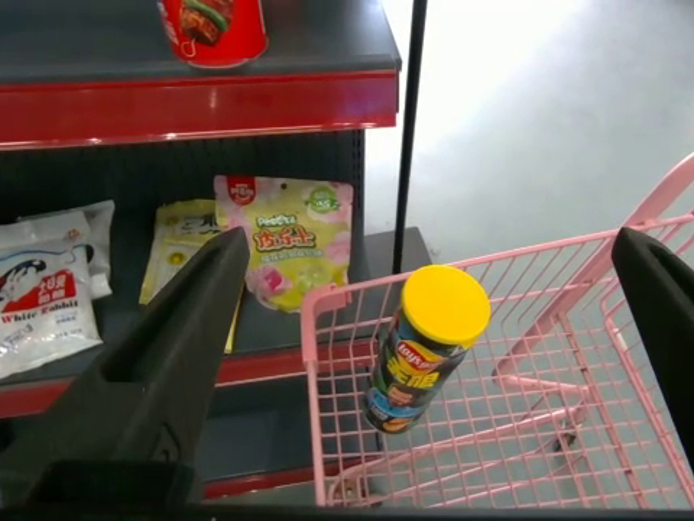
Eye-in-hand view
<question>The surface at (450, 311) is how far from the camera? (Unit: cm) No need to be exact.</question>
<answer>About 34cm.</answer>
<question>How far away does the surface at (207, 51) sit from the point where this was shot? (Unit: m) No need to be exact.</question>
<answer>It's about 0.31m away.</answer>
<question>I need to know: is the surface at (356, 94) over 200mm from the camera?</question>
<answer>Yes.</answer>
